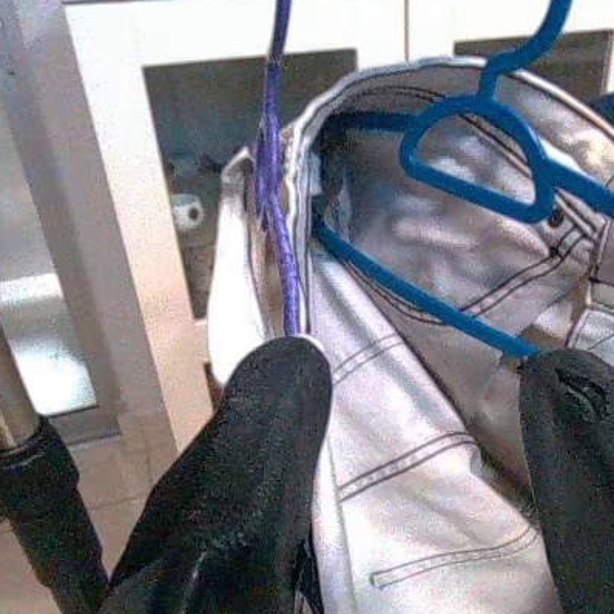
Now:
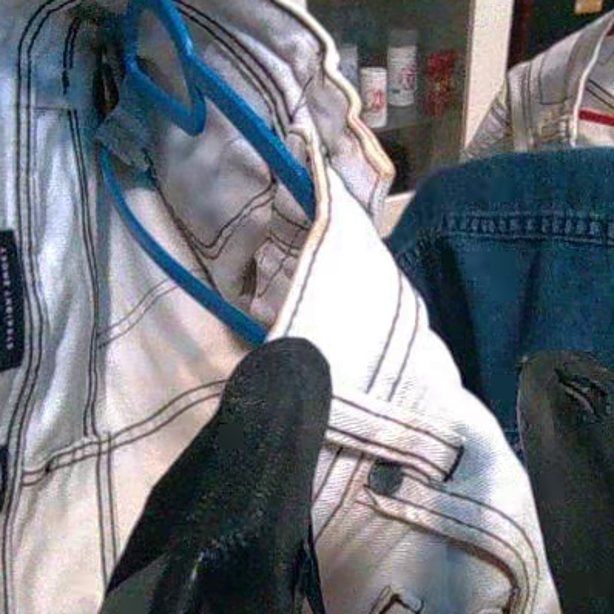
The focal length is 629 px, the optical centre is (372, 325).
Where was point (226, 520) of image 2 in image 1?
on the gripper
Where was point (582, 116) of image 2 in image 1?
out of view
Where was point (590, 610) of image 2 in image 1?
on the gripper
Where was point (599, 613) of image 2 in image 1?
on the gripper
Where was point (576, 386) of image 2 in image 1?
on the gripper
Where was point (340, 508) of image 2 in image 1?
out of view
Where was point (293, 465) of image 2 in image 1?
on the gripper
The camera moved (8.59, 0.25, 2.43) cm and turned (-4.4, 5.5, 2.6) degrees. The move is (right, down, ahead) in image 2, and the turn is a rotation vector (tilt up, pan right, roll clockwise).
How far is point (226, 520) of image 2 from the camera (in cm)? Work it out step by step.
Same point in image 1: it moves with the camera, so can't triangulate
Depth by eye ≈ 6.2 cm
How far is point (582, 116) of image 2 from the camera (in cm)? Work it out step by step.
Same point in image 1: out of view, so can't triangulate
Depth by eye ≈ 41.0 cm
